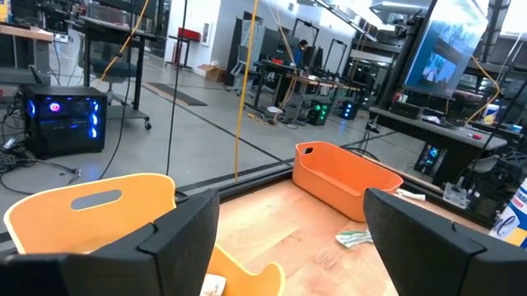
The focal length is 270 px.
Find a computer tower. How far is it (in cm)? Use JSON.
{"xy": [64, 109], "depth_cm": 175.5}
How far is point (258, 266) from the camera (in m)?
0.322
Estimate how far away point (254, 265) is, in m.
0.321
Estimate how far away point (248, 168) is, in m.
2.438
